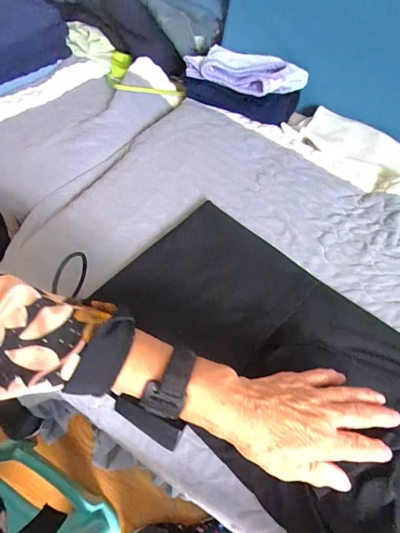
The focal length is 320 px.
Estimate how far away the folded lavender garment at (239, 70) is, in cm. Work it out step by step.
Endpoints: (184, 59), (307, 83)
Actual size ≈ 23.1 cm
Size in pixels = √((307 − 184)² + (83 − 59)²) = 125 px
Depth = focal length × actual size / size in pixels = 320 × 23.1 / 125 = 59.1 cm
